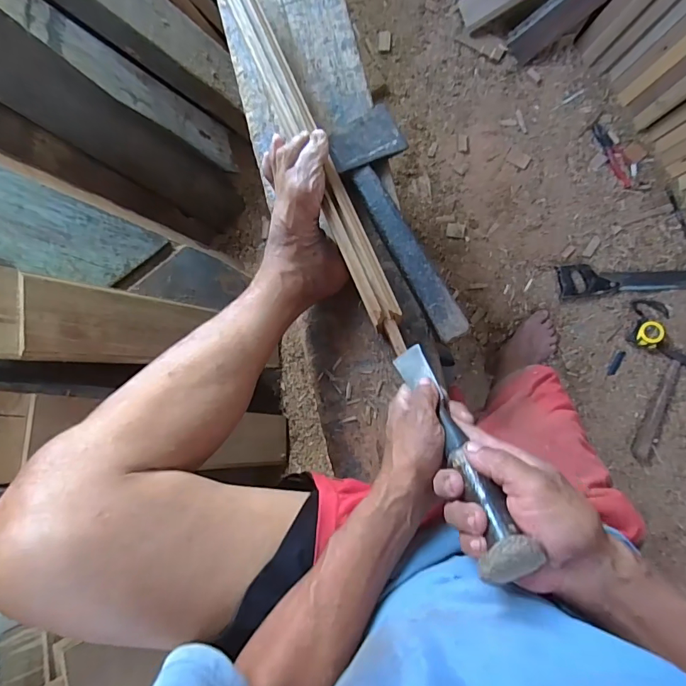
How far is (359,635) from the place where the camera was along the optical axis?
1.162 feet

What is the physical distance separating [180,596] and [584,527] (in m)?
0.318

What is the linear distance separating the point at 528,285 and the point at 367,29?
2.683 feet

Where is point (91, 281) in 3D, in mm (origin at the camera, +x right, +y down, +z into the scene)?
(-404, -99, 697)

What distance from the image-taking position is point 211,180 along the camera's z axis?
1102 millimetres

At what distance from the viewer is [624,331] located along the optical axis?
1.116 metres

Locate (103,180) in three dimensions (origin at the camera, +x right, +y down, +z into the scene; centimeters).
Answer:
(-47.2, -32.1, 85.4)

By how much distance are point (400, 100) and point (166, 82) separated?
23.87 inches

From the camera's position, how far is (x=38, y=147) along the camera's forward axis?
73.3cm

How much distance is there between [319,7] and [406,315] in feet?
1.558

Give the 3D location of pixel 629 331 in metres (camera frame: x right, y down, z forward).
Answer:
(0.734, -0.030, 1.110)

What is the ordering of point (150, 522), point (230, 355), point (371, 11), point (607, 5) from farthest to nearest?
point (371, 11) → point (607, 5) → point (230, 355) → point (150, 522)

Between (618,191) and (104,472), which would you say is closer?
(104,472)

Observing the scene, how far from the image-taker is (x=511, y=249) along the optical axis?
1.185 metres

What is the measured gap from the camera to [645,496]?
110.3cm

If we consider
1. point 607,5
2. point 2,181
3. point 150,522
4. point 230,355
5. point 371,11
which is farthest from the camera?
point 371,11

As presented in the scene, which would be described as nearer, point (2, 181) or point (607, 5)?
point (2, 181)

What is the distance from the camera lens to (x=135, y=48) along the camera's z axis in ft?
2.898

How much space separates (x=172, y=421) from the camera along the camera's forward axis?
0.408 meters

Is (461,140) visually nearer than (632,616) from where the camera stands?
No

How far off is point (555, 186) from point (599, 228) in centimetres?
15.8

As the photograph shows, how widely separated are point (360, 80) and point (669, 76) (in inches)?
33.17

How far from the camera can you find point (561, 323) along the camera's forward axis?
115.0 centimetres
